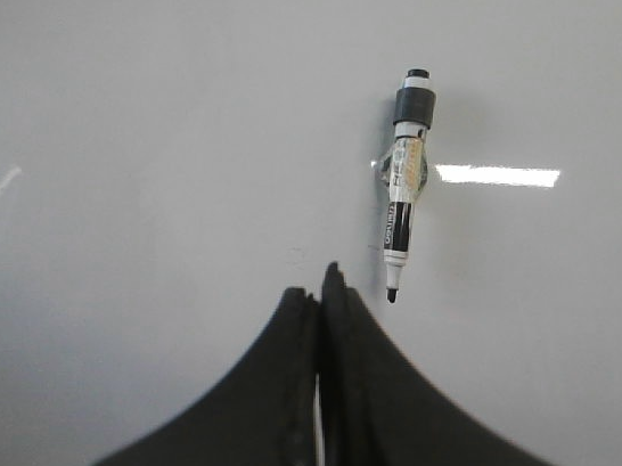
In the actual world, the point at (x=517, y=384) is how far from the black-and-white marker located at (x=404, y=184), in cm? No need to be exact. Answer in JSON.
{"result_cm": 14}
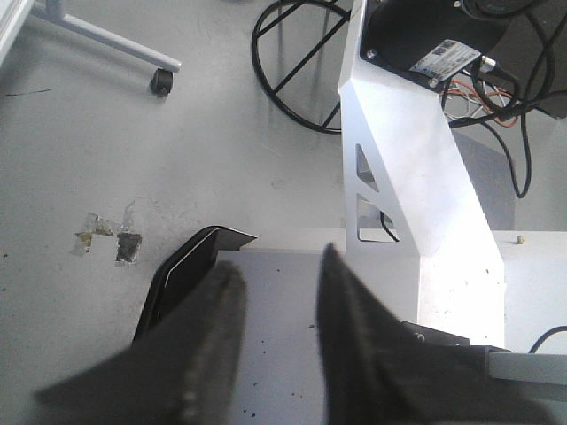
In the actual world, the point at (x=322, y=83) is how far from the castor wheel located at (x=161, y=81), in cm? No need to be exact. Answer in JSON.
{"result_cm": 52}
